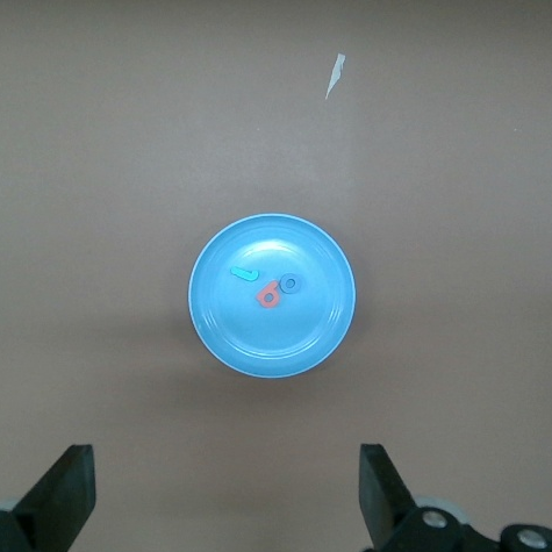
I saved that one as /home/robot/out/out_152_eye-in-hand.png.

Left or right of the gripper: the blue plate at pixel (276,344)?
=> Right.
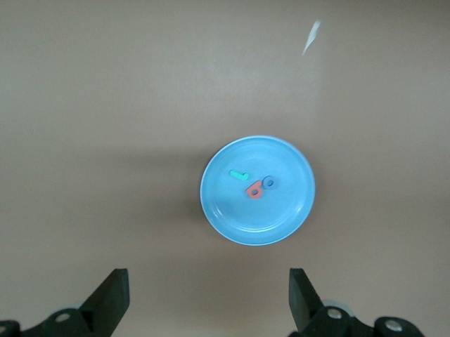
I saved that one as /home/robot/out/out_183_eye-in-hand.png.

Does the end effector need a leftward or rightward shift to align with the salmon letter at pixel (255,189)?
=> Right.
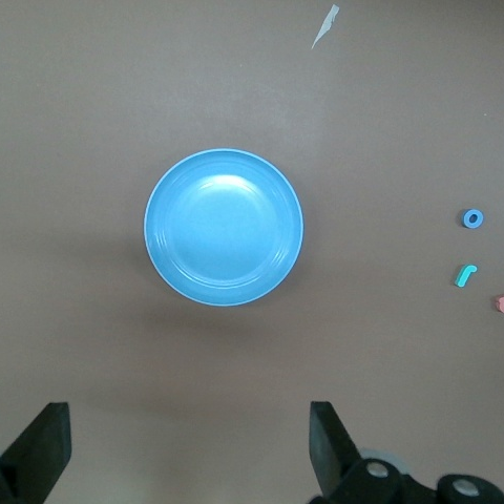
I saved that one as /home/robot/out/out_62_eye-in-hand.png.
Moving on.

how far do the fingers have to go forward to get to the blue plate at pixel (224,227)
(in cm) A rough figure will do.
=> 37 centimetres.
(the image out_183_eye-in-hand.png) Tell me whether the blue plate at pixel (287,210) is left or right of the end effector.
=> Right.
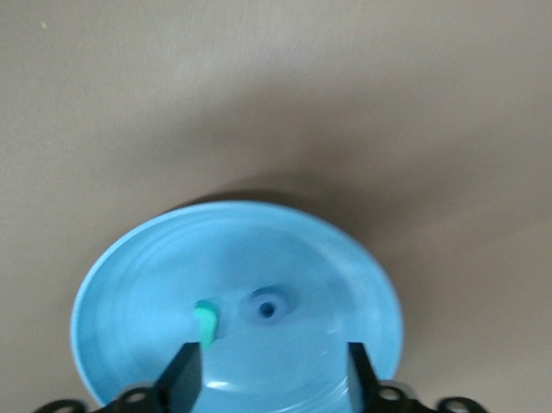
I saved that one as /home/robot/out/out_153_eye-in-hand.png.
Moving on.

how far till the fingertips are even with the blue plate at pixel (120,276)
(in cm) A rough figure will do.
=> 4 centimetres.
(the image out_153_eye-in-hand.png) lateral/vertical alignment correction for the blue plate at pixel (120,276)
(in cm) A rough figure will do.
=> Left: 9 centimetres; up: 3 centimetres.
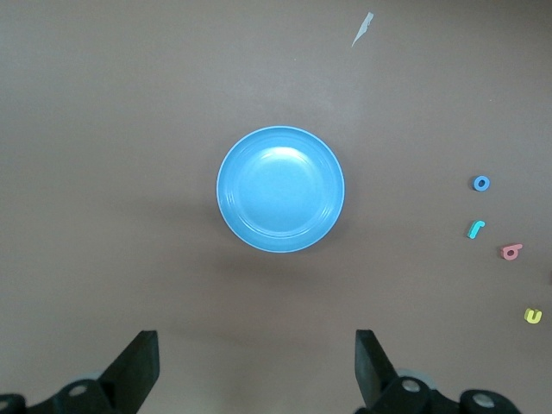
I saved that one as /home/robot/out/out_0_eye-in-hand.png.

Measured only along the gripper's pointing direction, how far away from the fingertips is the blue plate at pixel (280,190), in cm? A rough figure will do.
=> 38 centimetres.
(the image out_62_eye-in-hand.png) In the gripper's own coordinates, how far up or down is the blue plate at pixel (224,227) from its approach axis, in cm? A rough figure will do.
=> Up: 7 centimetres.
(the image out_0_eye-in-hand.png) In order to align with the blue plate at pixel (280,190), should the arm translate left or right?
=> Right.
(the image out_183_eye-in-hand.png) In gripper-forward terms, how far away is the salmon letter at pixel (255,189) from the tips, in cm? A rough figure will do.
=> 33 centimetres.
